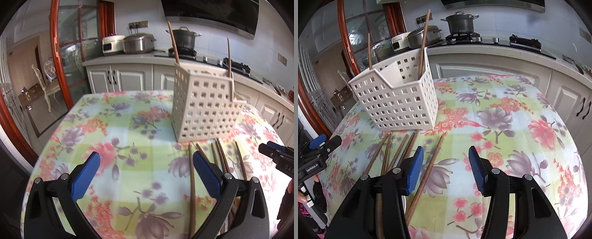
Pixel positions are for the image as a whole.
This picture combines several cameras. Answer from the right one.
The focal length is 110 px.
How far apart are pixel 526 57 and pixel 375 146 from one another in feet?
2.045

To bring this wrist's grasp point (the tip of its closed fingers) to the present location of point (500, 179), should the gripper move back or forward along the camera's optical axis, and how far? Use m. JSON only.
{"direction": "back", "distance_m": 0.063}

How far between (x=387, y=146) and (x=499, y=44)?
632 mm

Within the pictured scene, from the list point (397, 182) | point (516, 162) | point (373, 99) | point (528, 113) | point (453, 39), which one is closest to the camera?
point (397, 182)

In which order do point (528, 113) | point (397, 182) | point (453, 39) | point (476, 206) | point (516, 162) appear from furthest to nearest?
1. point (453, 39)
2. point (528, 113)
3. point (516, 162)
4. point (476, 206)
5. point (397, 182)

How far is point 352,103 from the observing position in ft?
8.710

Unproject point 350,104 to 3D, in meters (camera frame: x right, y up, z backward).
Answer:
(-3.019, 0.522, -2.619)

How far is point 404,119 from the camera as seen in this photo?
21.1 cm

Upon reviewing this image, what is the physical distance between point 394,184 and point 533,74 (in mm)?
614

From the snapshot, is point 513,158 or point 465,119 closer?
point 513,158

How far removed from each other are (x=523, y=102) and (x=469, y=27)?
699mm

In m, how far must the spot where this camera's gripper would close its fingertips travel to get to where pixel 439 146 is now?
0.067

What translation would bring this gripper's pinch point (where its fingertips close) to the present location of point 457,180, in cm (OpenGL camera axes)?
(1.6, -4.9, -1.9)

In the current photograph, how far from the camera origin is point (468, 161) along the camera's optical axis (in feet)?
0.552

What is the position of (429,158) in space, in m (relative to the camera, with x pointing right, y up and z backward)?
(-0.026, -0.062, -0.182)

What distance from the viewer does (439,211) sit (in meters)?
0.118

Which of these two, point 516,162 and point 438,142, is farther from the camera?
point 438,142

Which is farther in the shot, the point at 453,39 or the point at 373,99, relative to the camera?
the point at 453,39

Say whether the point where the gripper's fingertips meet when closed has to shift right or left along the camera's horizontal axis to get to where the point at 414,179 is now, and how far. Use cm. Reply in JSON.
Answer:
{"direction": "left", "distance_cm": 2.6}

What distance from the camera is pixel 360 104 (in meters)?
0.421

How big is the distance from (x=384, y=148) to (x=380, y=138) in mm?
37

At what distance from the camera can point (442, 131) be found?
0.730 feet

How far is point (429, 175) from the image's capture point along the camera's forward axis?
16.0 centimetres

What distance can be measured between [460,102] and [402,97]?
0.509 ft

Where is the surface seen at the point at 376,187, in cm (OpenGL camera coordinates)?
(-5.0, -4.8, -6.1)

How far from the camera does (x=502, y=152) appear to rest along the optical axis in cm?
16.6

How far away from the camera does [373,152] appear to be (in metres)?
0.209
